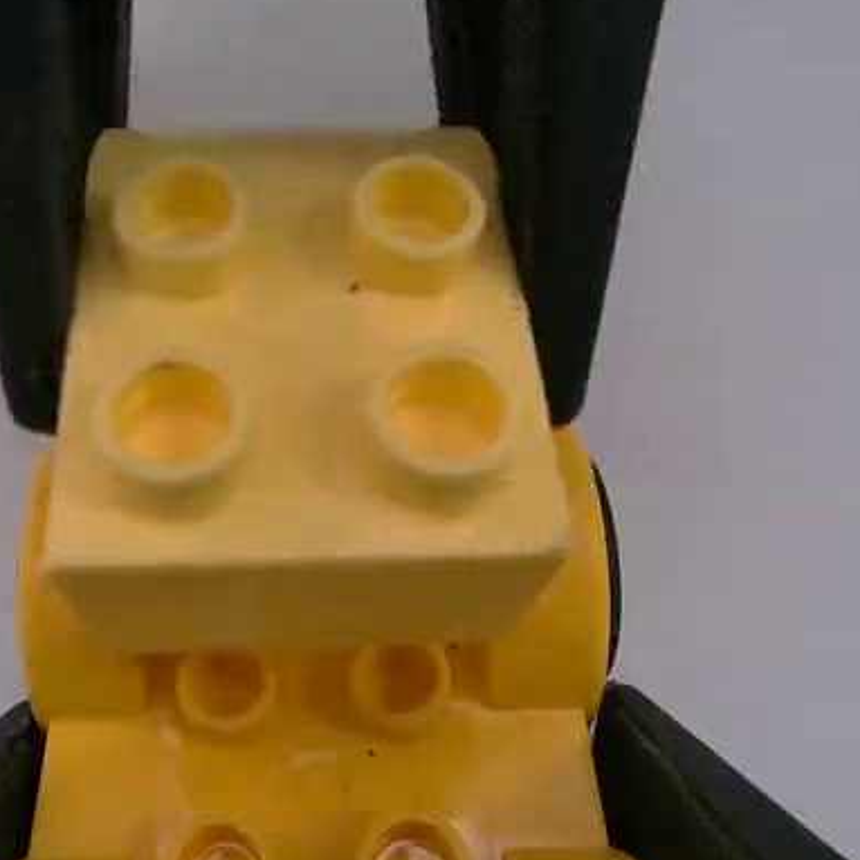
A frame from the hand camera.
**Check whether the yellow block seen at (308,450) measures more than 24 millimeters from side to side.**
Yes.

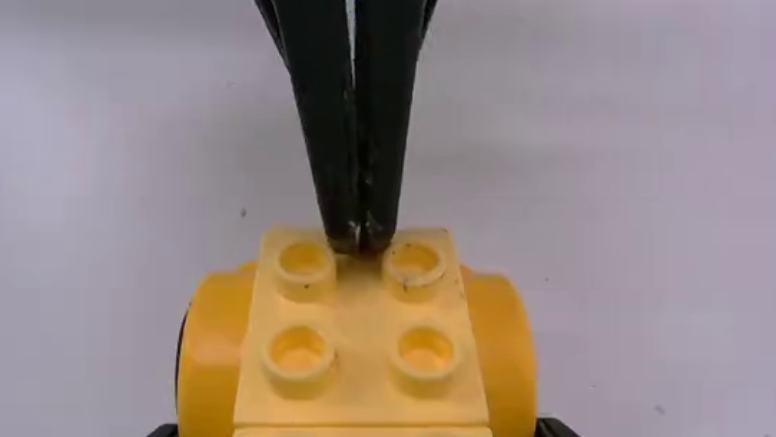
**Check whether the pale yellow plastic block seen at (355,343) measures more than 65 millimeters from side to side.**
No.

